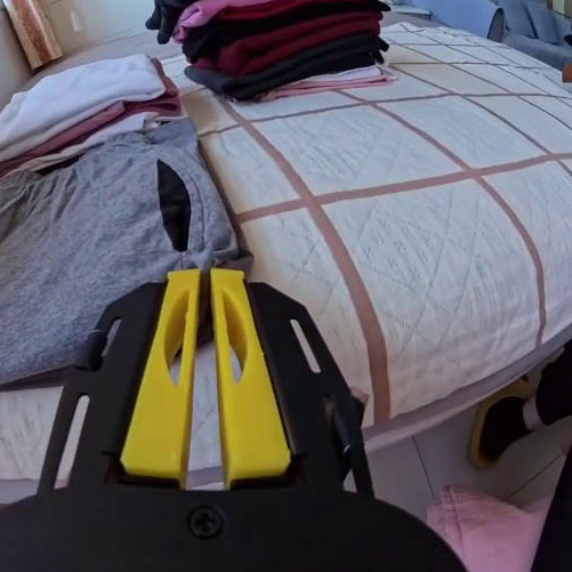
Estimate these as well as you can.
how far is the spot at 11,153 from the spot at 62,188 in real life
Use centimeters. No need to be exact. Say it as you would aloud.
fifteen centimetres

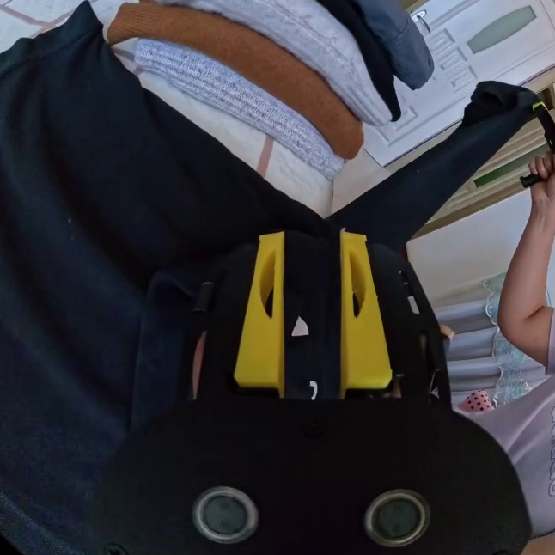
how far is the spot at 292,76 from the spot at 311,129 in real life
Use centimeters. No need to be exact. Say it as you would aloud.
ten centimetres

